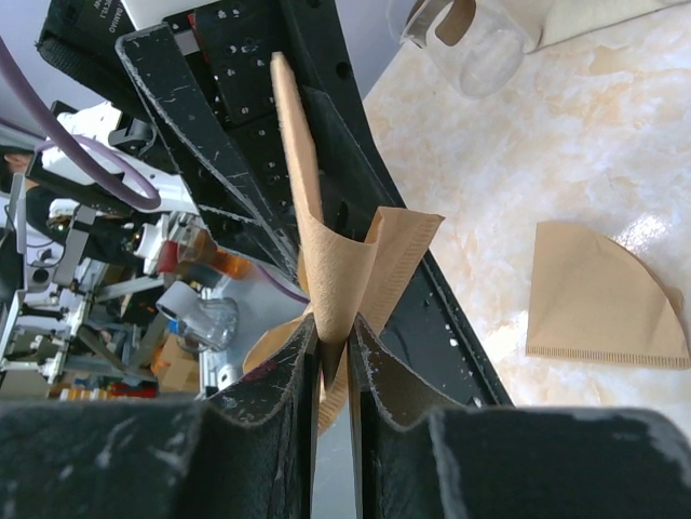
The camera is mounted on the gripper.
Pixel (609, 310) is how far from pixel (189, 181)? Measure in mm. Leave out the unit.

302

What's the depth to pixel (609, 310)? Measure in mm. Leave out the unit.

312

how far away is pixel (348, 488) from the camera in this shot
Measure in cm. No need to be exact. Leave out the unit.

48

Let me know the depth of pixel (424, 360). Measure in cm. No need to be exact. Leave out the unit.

44

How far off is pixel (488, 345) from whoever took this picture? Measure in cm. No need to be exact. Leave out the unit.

39

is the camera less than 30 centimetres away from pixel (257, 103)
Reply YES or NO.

YES

